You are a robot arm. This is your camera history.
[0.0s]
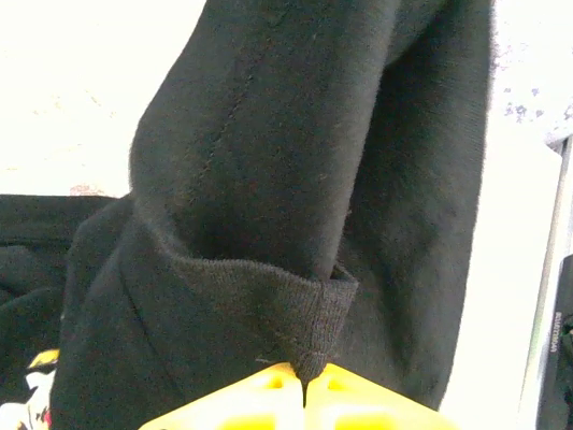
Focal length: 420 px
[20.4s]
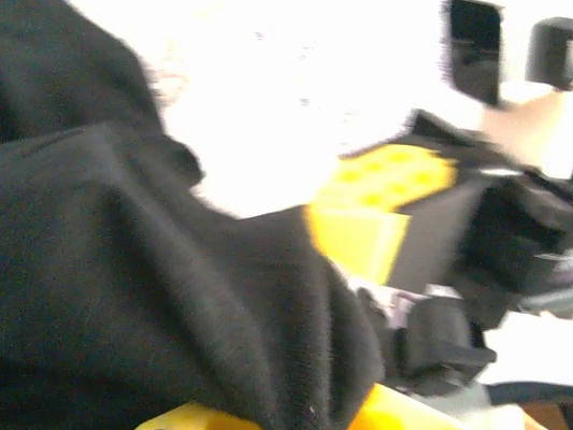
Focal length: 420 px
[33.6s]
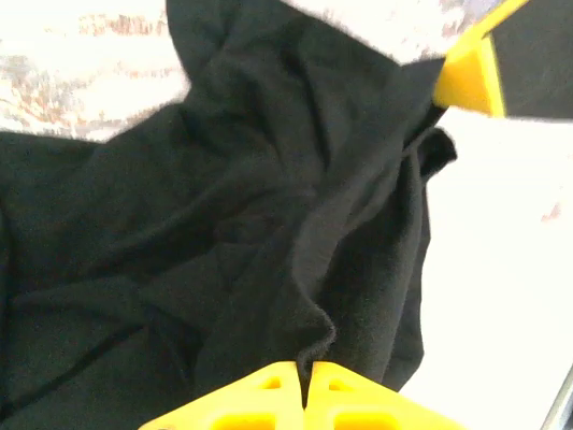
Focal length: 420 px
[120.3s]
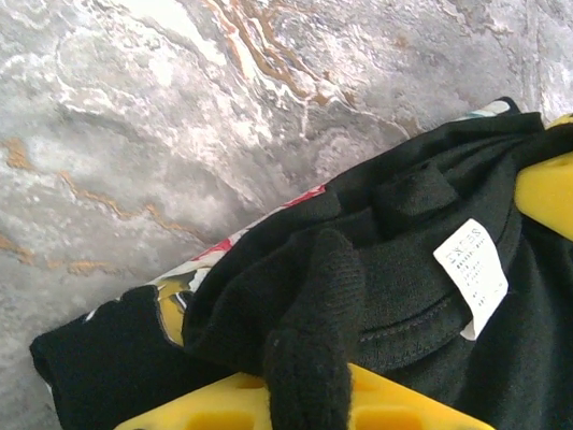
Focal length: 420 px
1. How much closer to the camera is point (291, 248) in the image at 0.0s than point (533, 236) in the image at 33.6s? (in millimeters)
355 mm
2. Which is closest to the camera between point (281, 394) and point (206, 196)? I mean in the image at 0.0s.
Point (281, 394)
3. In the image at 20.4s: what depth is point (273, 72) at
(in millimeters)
Approx. 577 mm
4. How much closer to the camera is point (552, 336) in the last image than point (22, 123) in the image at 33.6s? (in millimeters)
172 mm
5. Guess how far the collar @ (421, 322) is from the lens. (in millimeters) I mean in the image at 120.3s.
Approx. 102 mm
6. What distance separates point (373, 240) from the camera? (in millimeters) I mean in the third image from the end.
Approx. 160 mm
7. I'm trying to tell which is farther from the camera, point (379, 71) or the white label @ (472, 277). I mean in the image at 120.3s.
Point (379, 71)
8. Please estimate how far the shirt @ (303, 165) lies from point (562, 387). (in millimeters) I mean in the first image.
Approx. 367 mm
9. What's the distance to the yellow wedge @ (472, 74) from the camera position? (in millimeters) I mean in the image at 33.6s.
Approx. 176 mm
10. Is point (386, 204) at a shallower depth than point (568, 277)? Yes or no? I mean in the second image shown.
Yes
